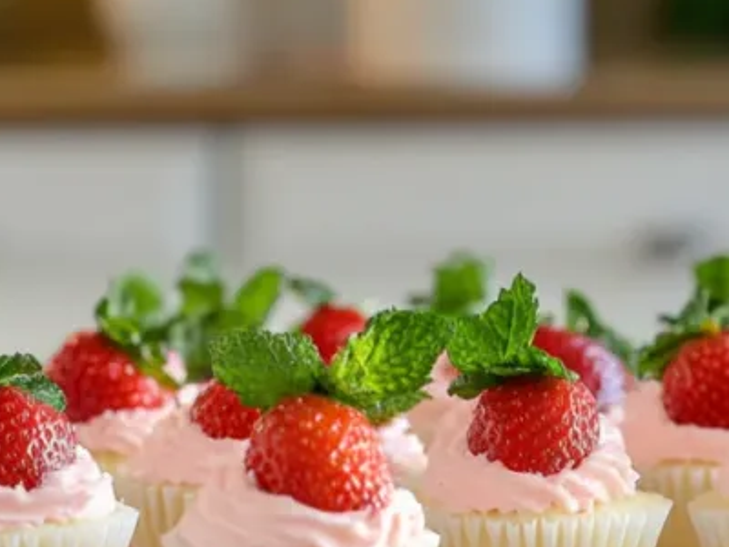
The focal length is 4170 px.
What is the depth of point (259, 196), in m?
2.099
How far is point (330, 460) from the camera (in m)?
1.022
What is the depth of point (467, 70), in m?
2.212
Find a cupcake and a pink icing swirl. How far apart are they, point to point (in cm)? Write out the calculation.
Cupcake: at (533, 500), depth ~ 109.7 cm
Pink icing swirl: at (290, 524), depth ~ 102.9 cm
Difference across the image ~ 6.3 cm
Depth difference = 109.7 - 102.9 = 6.8 cm
Straight-line distance = sqrt(difference across the image**2 + depth difference**2) = sqrt(6.3**2 + 6.8**2) = 9.3 cm
